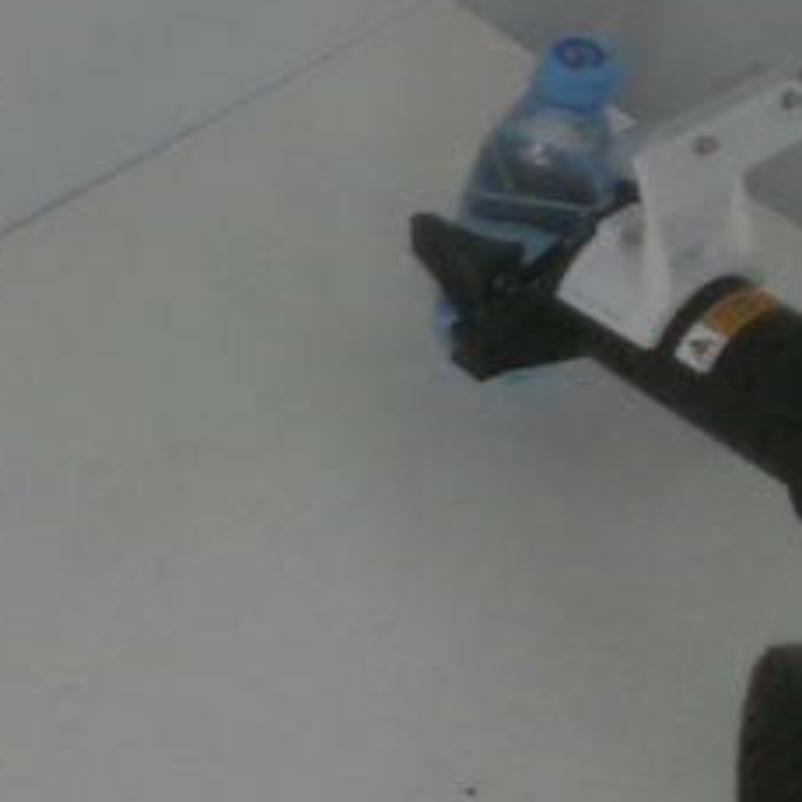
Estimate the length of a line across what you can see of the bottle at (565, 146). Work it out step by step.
True span ≈ 8.2 cm
Edges: (509, 235), (618, 64)
Span in the image = √((618 − 509)² + (235 − 64)²) = 203 px
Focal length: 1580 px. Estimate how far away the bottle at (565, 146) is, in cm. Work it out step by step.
Depth = focal length × true span / span in the image = 1580 × 8.2 / 203 = 63.8 cm
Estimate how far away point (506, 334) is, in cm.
65.8
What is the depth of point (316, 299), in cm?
76.5
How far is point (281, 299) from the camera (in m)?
0.76
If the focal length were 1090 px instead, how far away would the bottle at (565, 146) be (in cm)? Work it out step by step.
Depth = focal length × true span / span in the image = 1090 × 8.2 / 203 = 44.0 cm
